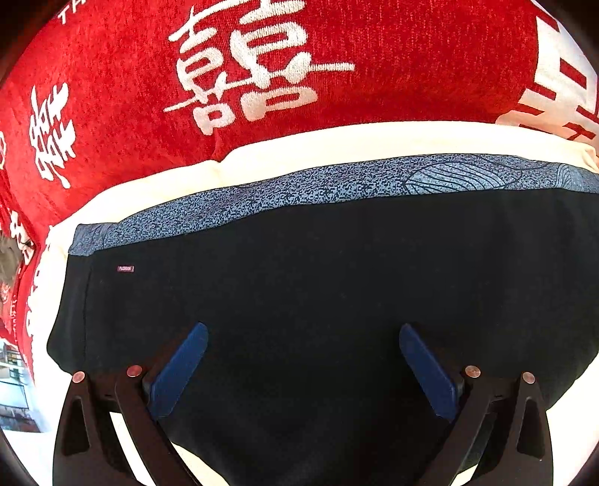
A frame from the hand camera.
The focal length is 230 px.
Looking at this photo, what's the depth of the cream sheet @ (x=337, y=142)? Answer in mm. 184
